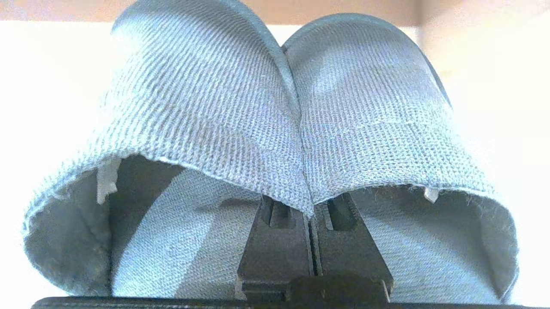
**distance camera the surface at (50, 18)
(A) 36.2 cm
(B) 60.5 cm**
A

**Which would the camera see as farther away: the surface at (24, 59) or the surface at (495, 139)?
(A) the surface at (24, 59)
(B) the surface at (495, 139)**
B

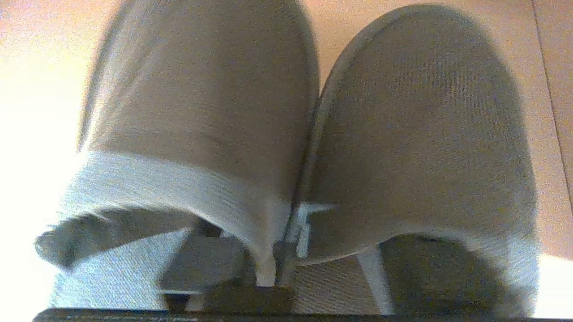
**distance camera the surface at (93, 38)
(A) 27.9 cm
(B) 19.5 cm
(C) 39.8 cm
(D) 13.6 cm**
A

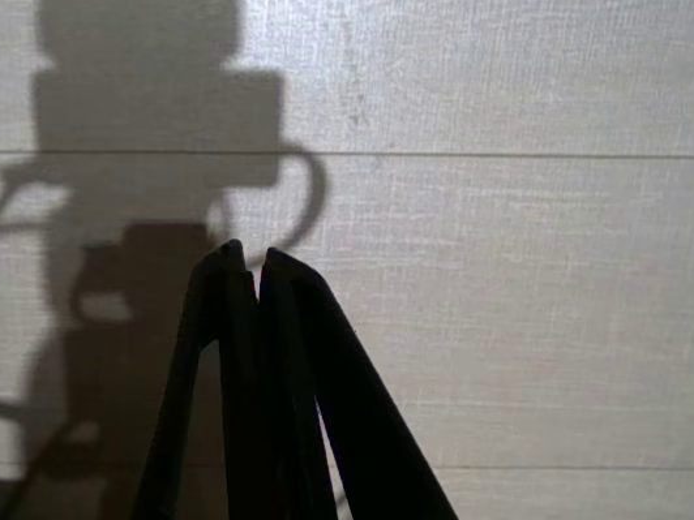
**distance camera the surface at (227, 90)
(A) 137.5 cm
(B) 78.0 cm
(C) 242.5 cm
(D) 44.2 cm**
D

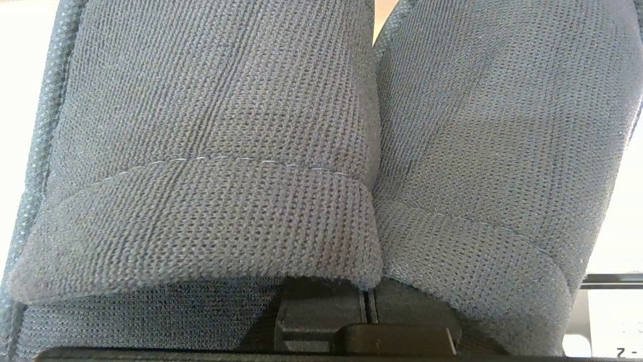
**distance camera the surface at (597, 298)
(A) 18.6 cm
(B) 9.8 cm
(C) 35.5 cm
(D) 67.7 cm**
C

